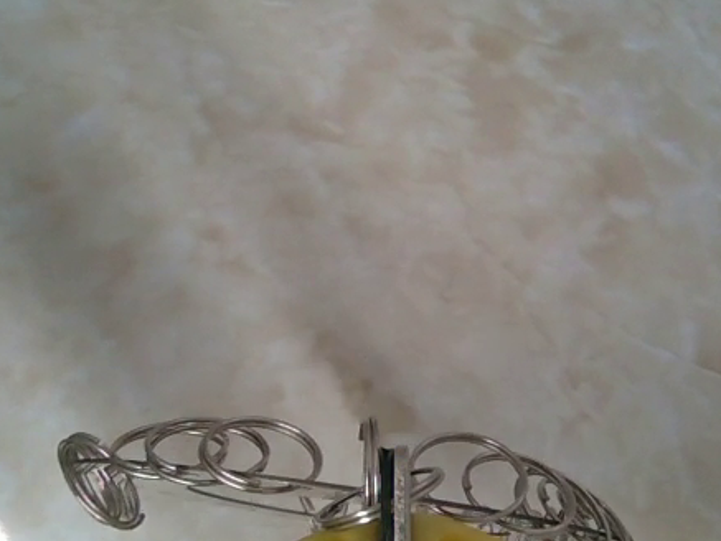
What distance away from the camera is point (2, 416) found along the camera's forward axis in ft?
1.154

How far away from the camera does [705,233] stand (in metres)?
0.397

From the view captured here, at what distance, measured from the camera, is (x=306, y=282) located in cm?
38.4

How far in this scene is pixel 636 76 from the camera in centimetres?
45.0

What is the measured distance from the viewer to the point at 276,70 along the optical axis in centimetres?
45.3

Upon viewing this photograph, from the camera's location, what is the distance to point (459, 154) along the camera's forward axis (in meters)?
0.423

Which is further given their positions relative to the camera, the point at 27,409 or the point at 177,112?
the point at 177,112

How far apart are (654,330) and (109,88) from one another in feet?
1.250

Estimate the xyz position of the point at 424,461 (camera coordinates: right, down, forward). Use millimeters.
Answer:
(34, 101, 339)

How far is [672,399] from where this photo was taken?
1.152 ft

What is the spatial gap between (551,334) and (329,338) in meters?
0.128

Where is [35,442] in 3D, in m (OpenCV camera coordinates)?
(-0.172, 0.091, 0.345)

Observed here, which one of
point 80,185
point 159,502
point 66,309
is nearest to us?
point 159,502

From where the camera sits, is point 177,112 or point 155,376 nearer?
point 155,376

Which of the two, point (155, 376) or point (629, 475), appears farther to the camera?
point (155, 376)

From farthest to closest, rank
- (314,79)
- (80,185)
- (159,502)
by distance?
(314,79), (80,185), (159,502)

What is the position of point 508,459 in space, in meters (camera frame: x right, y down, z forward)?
(0.078, 0.099, 0.333)

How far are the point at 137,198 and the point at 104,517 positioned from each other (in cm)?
18.9

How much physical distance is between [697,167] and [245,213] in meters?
0.294

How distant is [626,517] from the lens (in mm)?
324

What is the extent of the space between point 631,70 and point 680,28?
0.193 ft

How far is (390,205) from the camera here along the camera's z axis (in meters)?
0.407

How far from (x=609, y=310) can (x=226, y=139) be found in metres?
0.262
